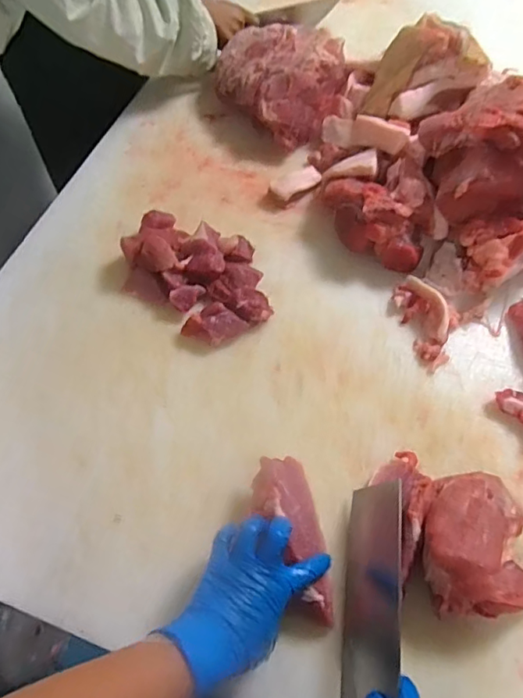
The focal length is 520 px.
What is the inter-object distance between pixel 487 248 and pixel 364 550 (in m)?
0.39

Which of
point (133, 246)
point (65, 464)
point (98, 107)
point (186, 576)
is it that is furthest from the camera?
point (98, 107)

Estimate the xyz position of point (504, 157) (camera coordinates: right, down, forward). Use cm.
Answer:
(28.6, -22.5, 61.2)

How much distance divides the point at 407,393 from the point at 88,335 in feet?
1.34

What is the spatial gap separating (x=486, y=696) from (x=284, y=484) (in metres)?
0.26

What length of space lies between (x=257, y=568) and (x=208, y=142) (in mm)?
666

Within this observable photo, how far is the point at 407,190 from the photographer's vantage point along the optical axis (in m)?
0.66

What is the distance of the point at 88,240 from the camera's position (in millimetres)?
761

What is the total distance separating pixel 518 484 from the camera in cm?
56.2

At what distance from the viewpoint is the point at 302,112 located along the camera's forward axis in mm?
790

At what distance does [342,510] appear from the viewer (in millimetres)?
553

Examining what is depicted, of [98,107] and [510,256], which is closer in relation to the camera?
[510,256]

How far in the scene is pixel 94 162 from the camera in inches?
33.10

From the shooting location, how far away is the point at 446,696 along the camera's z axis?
1.544 ft

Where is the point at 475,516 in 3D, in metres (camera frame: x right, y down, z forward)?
(0.202, 0.158, 0.490)

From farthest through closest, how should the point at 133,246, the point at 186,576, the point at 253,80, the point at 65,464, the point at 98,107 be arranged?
the point at 98,107, the point at 253,80, the point at 133,246, the point at 65,464, the point at 186,576

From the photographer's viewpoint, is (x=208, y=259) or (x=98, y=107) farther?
(x=98, y=107)

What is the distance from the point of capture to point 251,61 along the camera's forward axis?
2.652 feet

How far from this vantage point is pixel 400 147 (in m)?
0.71

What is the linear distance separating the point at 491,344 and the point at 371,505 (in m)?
0.27

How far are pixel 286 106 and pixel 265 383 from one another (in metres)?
0.43

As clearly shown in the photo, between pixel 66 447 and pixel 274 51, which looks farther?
pixel 274 51

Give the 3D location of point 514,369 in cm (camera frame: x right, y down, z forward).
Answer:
(30.4, 2.5, 62.7)
